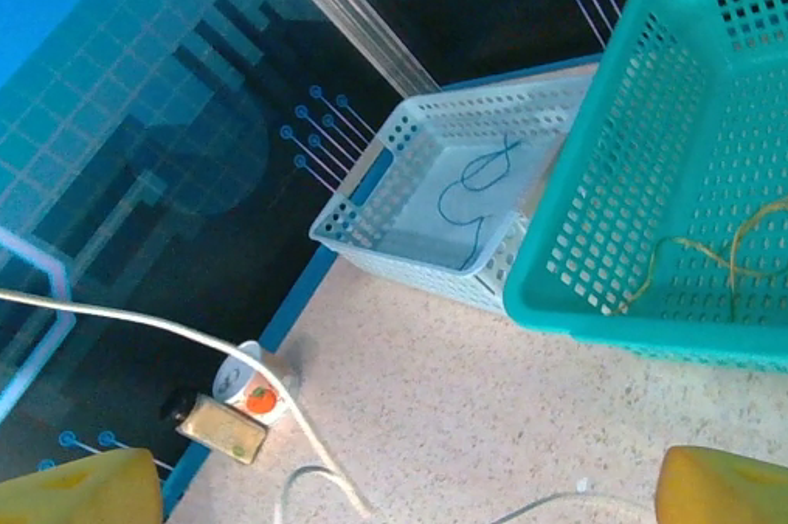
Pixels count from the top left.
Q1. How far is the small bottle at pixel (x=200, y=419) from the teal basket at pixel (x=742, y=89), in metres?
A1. That's roughly 0.576m.

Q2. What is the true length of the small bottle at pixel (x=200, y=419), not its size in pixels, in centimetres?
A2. Somewhere around 10.9cm.

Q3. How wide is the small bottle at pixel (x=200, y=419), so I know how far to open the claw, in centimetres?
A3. The small bottle at pixel (x=200, y=419): about 4.3cm.

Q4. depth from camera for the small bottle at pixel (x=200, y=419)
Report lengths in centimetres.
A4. About 60.9cm.

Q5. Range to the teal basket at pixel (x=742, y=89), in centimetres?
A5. I'd estimate 48.9cm.

